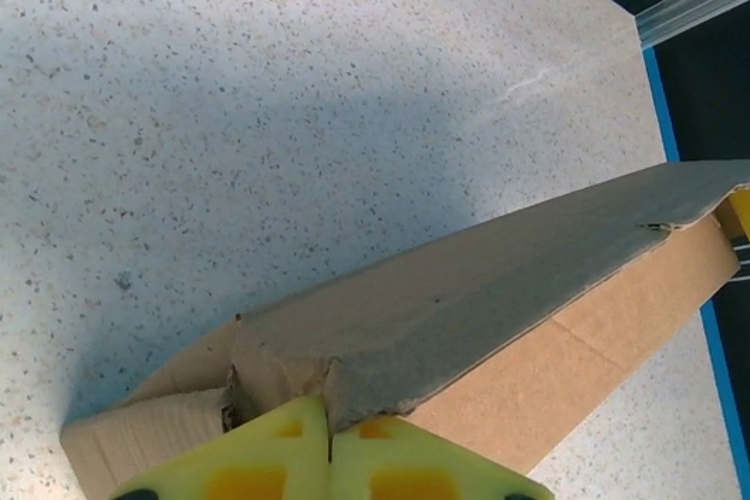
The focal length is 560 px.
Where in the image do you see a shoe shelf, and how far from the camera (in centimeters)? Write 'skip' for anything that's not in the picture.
skip
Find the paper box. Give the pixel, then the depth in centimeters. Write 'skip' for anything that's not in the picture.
(479, 316), 12.4 cm
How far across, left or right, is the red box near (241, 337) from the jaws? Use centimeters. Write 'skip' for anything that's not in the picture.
skip
